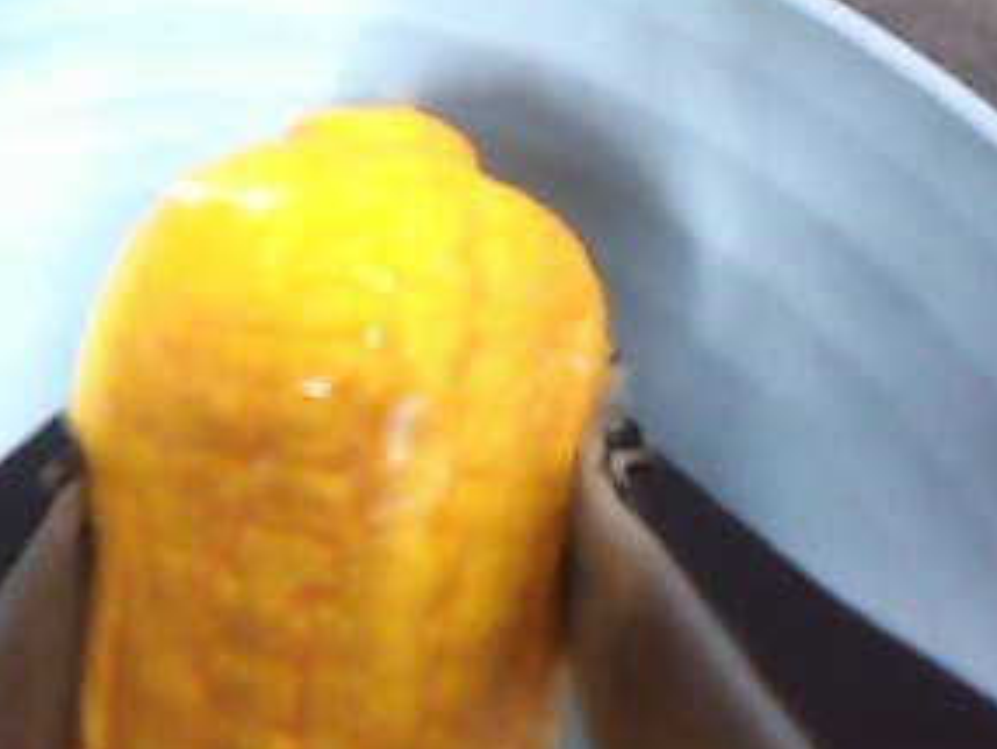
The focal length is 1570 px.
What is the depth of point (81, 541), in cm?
11.7
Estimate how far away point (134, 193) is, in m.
0.152
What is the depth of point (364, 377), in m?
0.108
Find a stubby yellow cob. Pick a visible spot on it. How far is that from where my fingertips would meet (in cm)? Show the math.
Where the fingertips would meet: pixel (329, 451), depth ≈ 13.4 cm
Stubby yellow cob: pixel (339, 395), depth ≈ 10.8 cm
Ahead = object depth - fingertip depth = 10.8 - 13.4 = -2.6 cm
Right of the fingertips ≈ 0.1 cm
Down from the fingertips ≈ -0.9 cm
Straight-line distance = √(ahead² + right² + down²) = √((-2.6)² + 0.1² + (-0.9)²) = 2.8 cm
